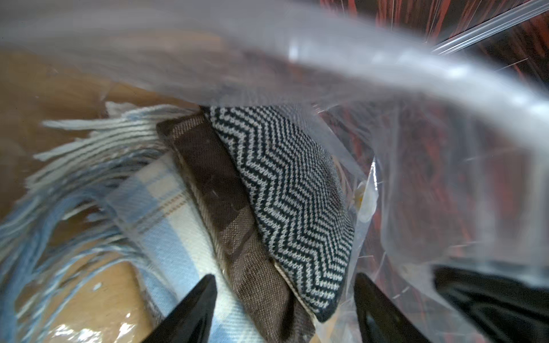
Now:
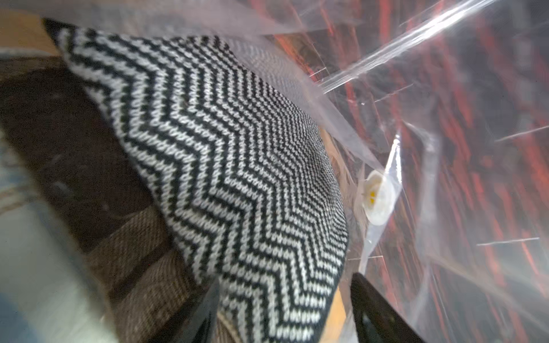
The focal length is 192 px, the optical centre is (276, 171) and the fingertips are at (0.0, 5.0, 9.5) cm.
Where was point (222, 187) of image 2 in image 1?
[287, 194]
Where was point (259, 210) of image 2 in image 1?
[306, 209]
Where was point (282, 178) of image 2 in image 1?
[316, 188]
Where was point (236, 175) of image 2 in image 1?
[294, 187]
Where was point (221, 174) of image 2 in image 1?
[287, 186]
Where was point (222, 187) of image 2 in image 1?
[287, 194]
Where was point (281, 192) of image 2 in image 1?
[316, 198]
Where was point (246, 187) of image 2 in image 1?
[299, 194]
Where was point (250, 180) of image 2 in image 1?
[300, 190]
